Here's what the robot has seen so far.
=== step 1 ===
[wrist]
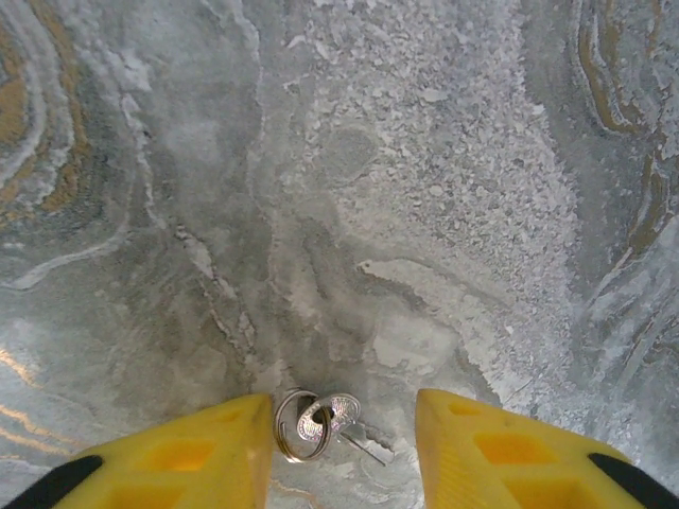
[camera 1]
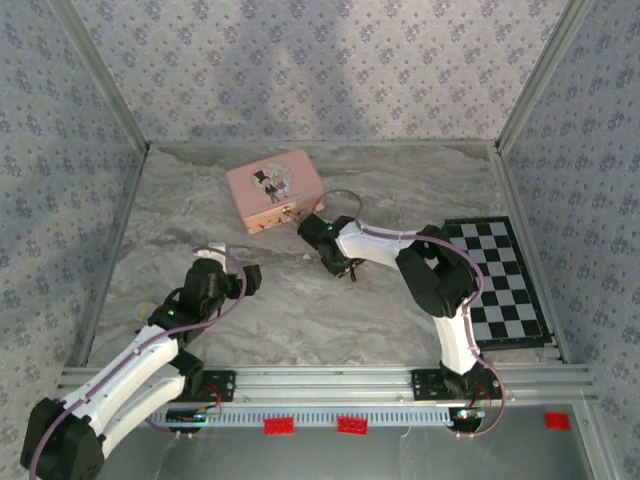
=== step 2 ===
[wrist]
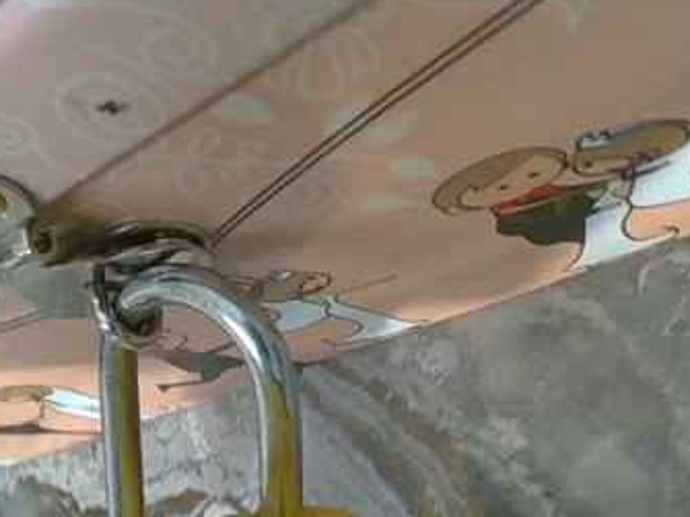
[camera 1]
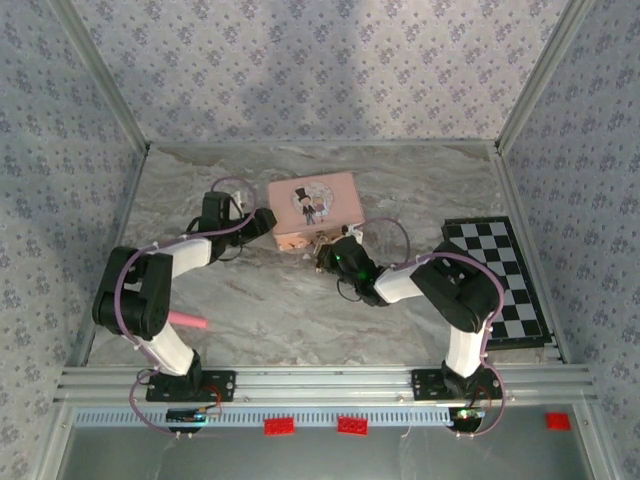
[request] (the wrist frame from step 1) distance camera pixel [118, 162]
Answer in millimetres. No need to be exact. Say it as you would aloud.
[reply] Seventy millimetres.
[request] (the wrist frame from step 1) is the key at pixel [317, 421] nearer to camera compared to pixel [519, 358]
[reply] Yes.
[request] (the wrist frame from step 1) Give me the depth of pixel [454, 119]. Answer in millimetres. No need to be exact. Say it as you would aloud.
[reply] Ninety-one millimetres.
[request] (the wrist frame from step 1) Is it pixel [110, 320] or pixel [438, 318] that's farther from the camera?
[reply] Pixel [438, 318].
